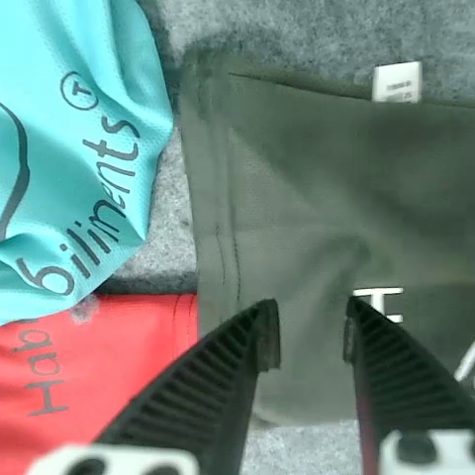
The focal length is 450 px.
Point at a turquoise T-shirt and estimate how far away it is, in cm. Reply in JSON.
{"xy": [60, 158], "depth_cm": 16.5}
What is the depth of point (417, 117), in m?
0.179
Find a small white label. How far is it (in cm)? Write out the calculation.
Pixel: (399, 81)
Edges: (373, 80), (420, 82)
Apparent size = √((420 - 373)² + (82 - 80)²) = 47 px
Physical size ≈ 1.8 cm
Depth = focal length · physical size / apparent size = 450 · 1.8 / 47 = 17.2 cm
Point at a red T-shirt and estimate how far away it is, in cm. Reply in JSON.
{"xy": [91, 366], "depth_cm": 19.5}
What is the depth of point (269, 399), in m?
0.227
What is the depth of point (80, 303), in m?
0.187
